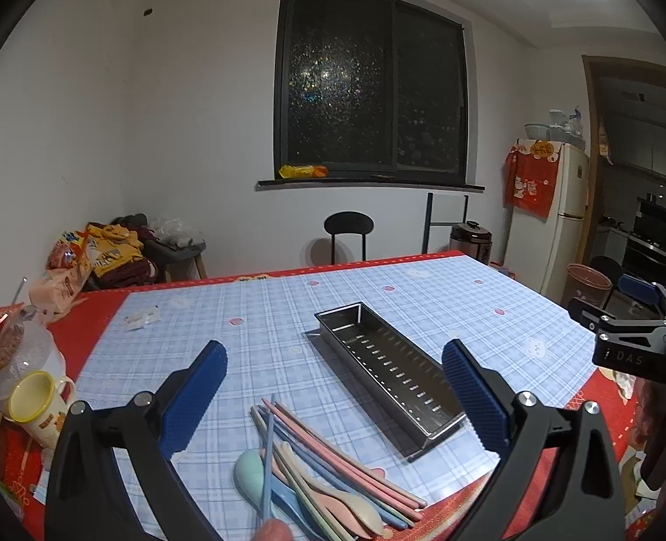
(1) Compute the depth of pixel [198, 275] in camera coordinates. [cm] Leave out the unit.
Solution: 126.3
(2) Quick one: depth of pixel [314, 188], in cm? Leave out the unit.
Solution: 139.3
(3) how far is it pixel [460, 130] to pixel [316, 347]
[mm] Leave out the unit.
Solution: 1970
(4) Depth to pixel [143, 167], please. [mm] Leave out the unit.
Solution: 1045
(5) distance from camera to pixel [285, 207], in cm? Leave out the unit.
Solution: 138.0
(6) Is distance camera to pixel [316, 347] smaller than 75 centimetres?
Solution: yes
